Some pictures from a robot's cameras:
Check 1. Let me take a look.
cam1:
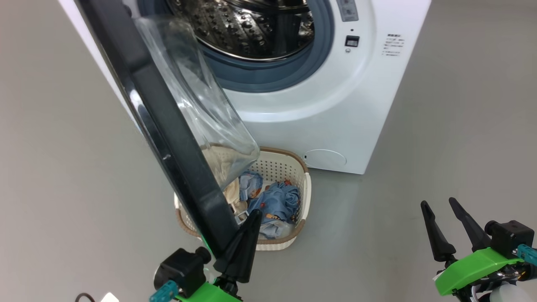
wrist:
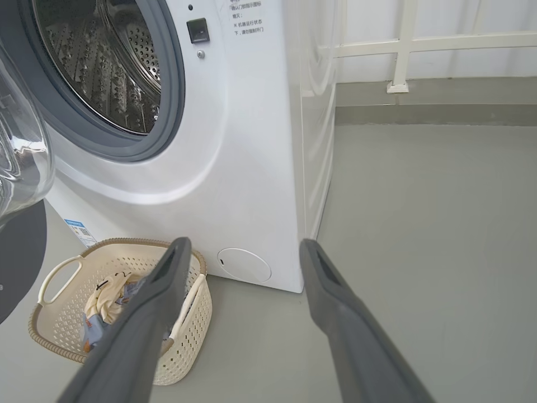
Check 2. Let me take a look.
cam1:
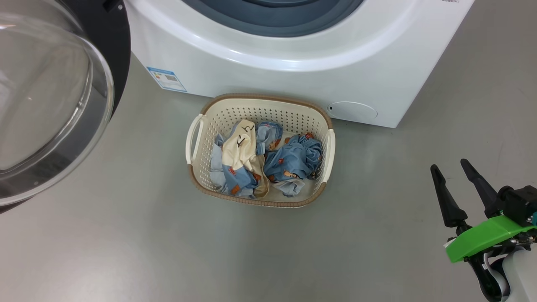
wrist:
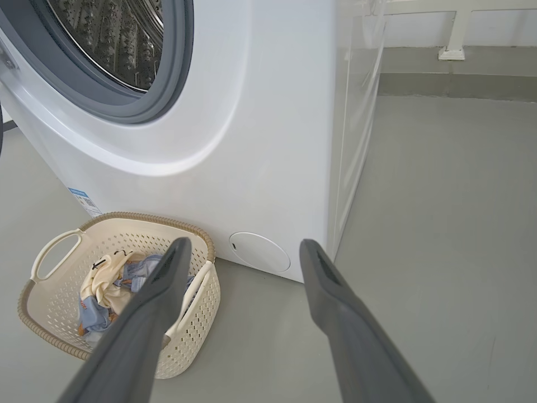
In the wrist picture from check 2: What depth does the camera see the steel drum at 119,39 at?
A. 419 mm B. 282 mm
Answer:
A
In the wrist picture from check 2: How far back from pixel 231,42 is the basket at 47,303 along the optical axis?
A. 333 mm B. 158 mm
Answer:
B
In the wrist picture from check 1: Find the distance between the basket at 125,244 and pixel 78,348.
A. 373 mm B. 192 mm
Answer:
B
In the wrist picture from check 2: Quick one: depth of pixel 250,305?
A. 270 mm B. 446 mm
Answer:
B
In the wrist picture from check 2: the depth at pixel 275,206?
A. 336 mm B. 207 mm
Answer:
A
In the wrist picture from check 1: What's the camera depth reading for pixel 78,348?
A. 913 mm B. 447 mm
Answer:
B
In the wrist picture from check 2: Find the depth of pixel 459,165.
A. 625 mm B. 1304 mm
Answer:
A
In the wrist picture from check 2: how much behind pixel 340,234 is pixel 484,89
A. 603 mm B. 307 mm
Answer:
B
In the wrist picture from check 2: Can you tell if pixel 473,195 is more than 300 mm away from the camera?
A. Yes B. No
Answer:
A
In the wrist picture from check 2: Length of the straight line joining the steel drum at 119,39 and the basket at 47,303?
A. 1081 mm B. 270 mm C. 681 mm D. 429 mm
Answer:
D
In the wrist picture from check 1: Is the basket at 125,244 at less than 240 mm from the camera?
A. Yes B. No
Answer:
B
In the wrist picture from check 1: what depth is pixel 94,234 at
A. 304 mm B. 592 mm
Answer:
B
